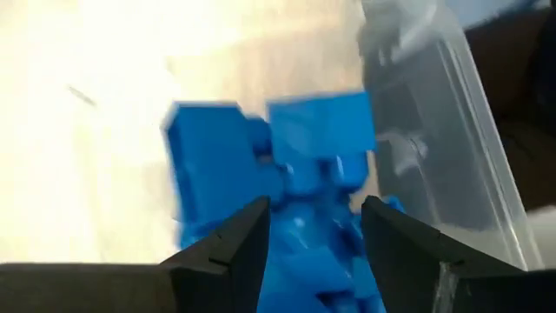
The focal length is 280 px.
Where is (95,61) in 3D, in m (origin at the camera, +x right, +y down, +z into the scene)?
(-0.160, -0.084, 0.240)

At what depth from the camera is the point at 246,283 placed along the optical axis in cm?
7.1

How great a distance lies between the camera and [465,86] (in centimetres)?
14.0

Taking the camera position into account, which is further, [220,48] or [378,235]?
[220,48]

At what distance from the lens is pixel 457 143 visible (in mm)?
155

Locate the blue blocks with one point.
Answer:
(278, 165)

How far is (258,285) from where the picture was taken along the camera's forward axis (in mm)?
85

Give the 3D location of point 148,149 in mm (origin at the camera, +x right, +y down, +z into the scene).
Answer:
(-114, -9, 243)

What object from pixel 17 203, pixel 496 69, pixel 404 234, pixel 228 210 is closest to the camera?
pixel 404 234

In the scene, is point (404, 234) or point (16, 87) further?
point (16, 87)

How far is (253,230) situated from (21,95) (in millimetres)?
262

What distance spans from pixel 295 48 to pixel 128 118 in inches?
6.71

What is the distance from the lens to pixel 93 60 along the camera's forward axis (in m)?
0.24

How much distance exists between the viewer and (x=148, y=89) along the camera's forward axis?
0.25 metres

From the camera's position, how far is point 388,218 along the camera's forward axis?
8.0cm

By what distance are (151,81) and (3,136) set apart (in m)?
0.12

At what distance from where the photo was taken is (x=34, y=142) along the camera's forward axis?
8.87 inches

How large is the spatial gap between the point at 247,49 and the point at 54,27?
0.536 ft
